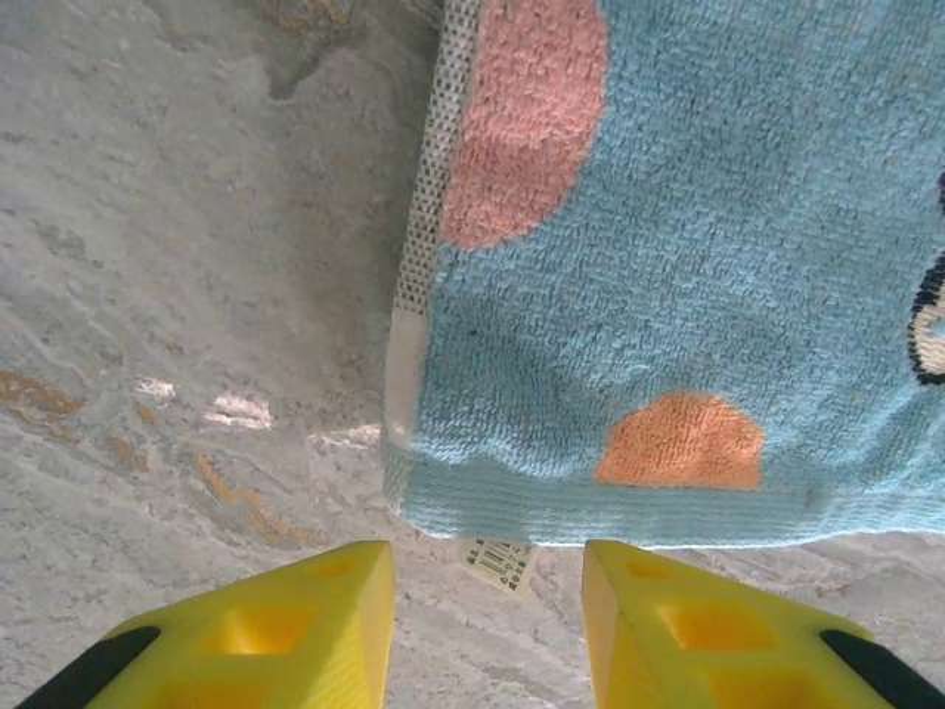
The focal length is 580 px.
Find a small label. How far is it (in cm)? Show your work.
Position in the image: (498, 562)
Endpoints: (464, 554), (530, 572)
Size in pixels = √((530 - 464)² + (572 - 554)²) = 68 px
Actual size ≈ 1.7 cm
Depth = focal length · actual size / size in pixels = 580 · 1.7 / 68 = 14.5 cm
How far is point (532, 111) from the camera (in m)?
0.09
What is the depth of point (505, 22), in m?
0.09
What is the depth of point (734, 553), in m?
0.15
